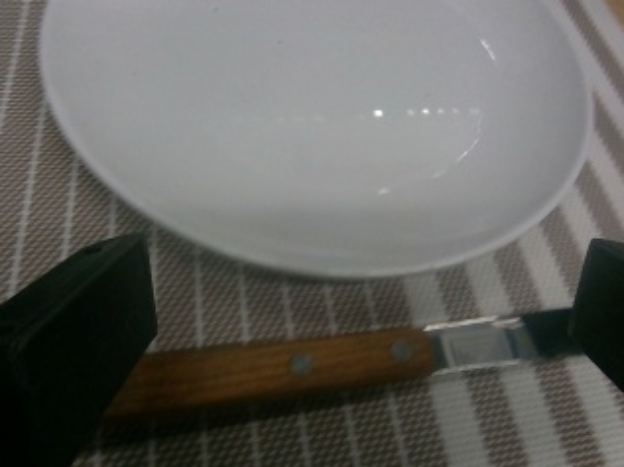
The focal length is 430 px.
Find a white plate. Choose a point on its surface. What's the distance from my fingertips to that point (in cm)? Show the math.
Where the fingertips would meet: pixel (359, 265), depth ~ 11.4 cm
White plate: pixel (300, 127), depth ~ 15.5 cm
Ahead = object depth - fingertip depth = 15.5 - 11.4 = 4.1 cm
Right of the fingertips ~ -1.8 cm
Down from the fingertips ~ -4.7 cm
Straight-line distance = sqrt(ahead**2 + right**2 + down**2) = sqrt(4.1**2 + (-1.8)**2 + (-4.7)**2) = 6.5 cm
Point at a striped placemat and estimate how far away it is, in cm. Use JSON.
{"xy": [2, 198], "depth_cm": 13.0}
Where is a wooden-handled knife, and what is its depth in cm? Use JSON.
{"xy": [300, 363], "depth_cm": 10.9}
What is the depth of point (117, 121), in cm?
13.6
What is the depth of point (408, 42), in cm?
18.4
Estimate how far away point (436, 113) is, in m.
0.166
